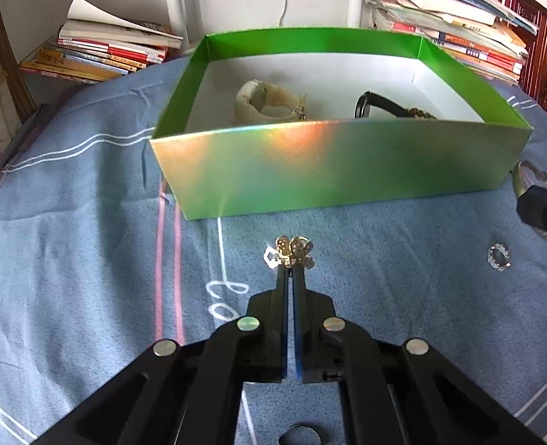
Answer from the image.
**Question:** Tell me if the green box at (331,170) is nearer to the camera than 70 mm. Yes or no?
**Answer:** No.

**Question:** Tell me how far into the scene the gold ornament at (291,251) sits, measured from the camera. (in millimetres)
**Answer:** Close to 133 mm.

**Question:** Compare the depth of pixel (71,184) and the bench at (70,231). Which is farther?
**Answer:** It's pixel (71,184).

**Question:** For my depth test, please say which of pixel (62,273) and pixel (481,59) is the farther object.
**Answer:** Pixel (481,59) is deeper.

